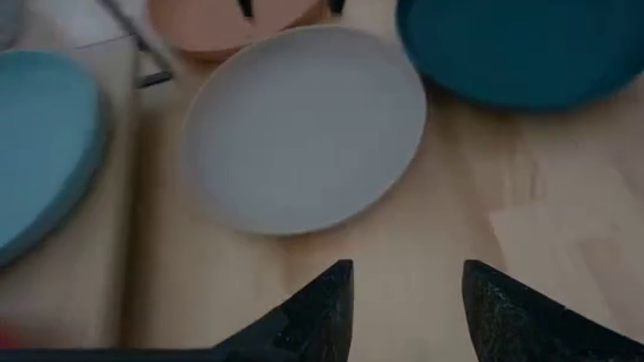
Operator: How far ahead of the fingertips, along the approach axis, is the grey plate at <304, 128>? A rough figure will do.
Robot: 0.22 meters
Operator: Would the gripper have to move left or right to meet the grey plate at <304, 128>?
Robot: Left
